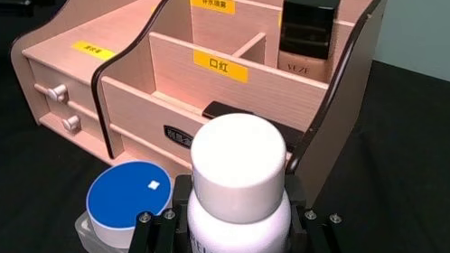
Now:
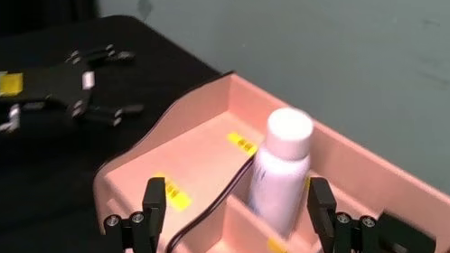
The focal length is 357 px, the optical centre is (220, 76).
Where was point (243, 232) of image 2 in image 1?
[171, 63]
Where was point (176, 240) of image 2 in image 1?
[99, 73]
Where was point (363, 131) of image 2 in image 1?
hidden
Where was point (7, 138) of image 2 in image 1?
out of view
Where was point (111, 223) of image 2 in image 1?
on the gripper
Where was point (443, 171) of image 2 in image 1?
hidden
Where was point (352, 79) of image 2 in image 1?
out of view
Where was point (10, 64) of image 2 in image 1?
out of view
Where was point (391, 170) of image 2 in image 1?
out of view
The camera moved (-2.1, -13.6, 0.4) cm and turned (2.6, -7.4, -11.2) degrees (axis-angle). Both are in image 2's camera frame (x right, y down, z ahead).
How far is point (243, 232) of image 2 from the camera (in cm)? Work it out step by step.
Match in image 1: (171, 63)
Lens distortion: small
Corrected for the turn = (171, 63) rotated by (-2.6, 7.4, 11.2) degrees = (219, 74)
Parallax in y = 74 - 232 = -158 px
Pixels from centre = 74 - 76 = -2 px
Depth = (focal length × move down - pixels from centre × move ahead) / parallax = (357 × (-13.6) - (-2) × 0.4) / (-158) = (-4855.2 - (-0.8)) / (-158) = -4854.4 / (-158) = 30.7 cm
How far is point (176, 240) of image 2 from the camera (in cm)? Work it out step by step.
Match in image 1: (99, 73)
Lens distortion: small
Corrected for the turn = (99, 73) rotated by (-2.6, 7.4, 11.2) degrees = (150, 71)
Parallax in y = 71 - 240 = -169 px
Pixels from centre = 71 - 76 = -5 px
Depth = (focal length × move down - pixels from centre × move ahead) / parallax = (357 × (-13.6) - (-5) × 0.4) / (-169) = (-4855.2 - (-2)) / (-169) = -4853.2 / (-169) = 28.7 cm
